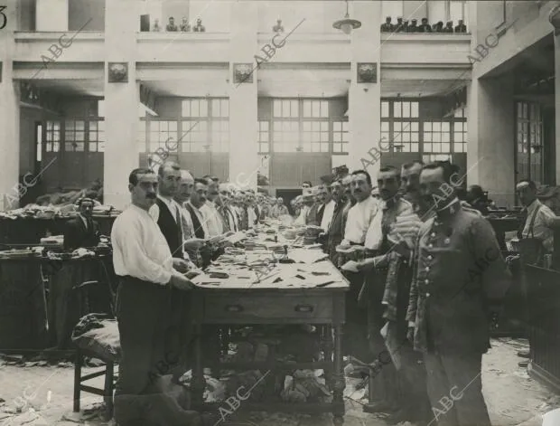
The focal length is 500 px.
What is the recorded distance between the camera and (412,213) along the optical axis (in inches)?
148

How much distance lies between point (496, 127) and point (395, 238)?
37.8ft

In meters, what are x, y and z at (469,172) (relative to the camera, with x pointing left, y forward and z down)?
(-5.30, 13.98, -1.14)

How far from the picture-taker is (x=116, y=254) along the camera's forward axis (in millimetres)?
3154

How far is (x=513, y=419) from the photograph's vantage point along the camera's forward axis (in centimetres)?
359

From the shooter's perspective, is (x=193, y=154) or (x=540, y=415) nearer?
(x=540, y=415)

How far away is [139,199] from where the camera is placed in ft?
10.7

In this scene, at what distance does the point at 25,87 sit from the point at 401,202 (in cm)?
1501

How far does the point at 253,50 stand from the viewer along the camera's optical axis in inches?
540

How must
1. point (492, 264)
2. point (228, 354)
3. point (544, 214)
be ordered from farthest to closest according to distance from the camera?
1. point (544, 214)
2. point (228, 354)
3. point (492, 264)

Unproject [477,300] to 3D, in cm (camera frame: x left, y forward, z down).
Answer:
(-107, 271, 48)

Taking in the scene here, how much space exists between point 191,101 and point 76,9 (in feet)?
15.9

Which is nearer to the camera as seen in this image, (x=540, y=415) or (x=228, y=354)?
(x=540, y=415)

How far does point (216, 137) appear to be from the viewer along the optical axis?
18.3 meters

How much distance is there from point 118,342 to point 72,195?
13.3m

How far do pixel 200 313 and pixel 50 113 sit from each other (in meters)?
17.1

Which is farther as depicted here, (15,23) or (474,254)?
(15,23)

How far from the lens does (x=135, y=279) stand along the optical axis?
3.16m

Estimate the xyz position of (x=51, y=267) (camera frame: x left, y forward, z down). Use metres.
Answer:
(2.24, 4.89, 0.53)

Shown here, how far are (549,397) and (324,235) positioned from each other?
4.27 meters

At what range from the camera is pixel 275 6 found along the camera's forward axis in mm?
14328

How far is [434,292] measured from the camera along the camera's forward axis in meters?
2.78

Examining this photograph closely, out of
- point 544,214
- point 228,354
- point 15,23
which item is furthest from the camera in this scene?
point 15,23
